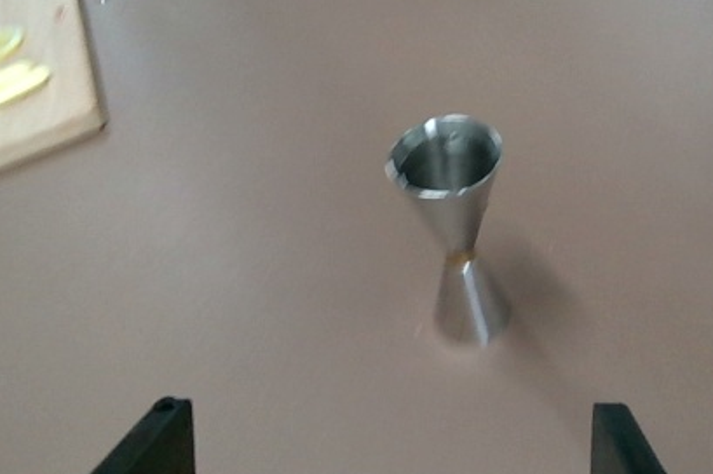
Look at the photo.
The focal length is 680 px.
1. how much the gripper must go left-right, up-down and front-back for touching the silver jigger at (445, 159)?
I'd say 1.3 cm right, 5.0 cm up and 14.2 cm forward.
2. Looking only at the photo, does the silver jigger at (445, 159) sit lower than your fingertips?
No.
